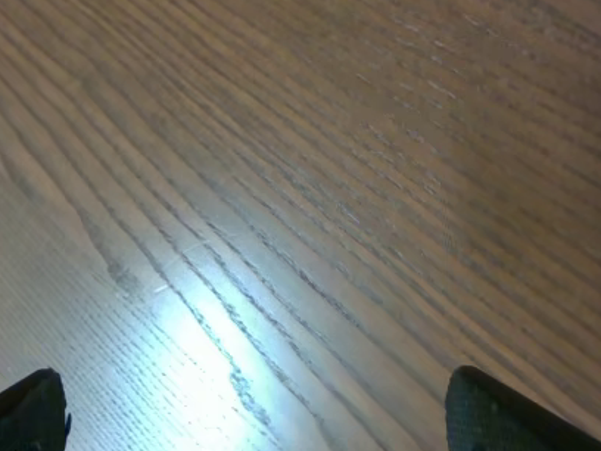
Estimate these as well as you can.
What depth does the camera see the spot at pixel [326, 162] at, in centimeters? Roughly 19.5 cm
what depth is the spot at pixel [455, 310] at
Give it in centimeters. Roughly 18.2 cm
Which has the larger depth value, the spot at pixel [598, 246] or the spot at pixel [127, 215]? The spot at pixel [127, 215]
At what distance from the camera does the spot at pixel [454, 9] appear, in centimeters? Roughly 17.9 cm
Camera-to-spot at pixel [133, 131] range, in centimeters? Roughly 22.3 cm
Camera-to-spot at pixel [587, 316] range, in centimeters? Roughly 16.9 cm
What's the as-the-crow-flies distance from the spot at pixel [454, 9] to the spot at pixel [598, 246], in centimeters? Roughly 9.6 cm
